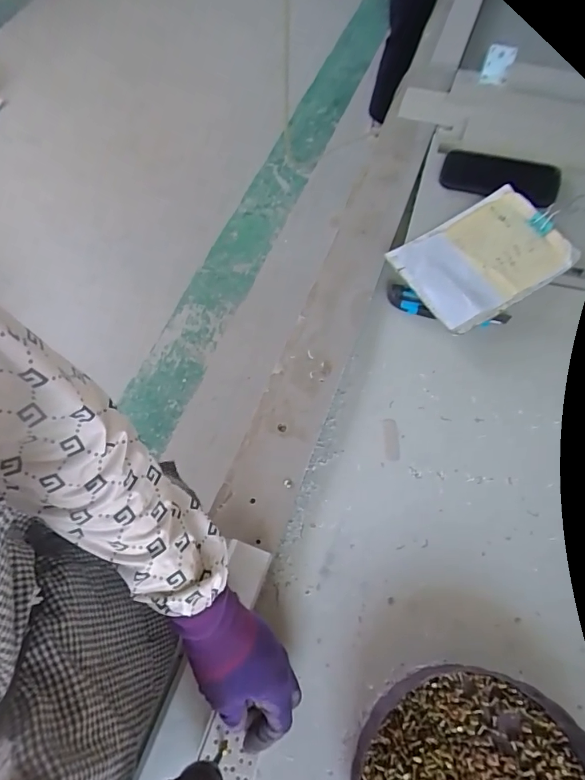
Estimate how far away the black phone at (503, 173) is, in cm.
66.3
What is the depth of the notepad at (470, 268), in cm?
62.3
